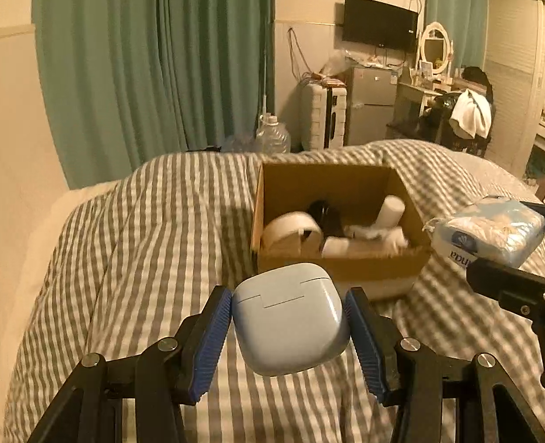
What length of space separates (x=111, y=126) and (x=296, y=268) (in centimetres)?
128.4

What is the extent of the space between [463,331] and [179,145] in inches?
89.91

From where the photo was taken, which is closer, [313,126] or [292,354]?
[292,354]

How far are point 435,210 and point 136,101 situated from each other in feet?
5.105

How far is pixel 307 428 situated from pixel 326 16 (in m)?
2.407

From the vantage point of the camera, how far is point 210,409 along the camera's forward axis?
0.545 ft

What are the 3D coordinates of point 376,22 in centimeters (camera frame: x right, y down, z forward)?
(83.0, -165.9, 167.7)

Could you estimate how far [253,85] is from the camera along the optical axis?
2.052m

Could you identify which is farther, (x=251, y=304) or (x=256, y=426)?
(x=256, y=426)

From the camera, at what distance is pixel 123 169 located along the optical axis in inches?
46.23

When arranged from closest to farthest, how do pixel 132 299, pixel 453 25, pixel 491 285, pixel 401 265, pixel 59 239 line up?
1. pixel 491 285
2. pixel 132 299
3. pixel 401 265
4. pixel 59 239
5. pixel 453 25

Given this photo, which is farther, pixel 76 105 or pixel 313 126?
pixel 313 126

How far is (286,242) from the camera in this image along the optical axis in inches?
13.40

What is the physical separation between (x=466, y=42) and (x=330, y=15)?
1.432 m

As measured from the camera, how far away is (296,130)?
226.1cm

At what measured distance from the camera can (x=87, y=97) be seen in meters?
0.819

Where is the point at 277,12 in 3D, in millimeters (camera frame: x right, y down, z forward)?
(13, -1645, 1669)

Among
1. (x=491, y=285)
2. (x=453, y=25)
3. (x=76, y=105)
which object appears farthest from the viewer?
(x=453, y=25)

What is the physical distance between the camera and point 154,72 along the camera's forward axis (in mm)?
1673

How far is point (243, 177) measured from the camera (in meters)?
0.494

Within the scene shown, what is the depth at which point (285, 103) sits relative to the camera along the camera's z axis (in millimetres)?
2122

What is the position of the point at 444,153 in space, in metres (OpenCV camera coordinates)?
(0.378, -0.152, 0.500)

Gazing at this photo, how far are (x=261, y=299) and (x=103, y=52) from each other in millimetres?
1346
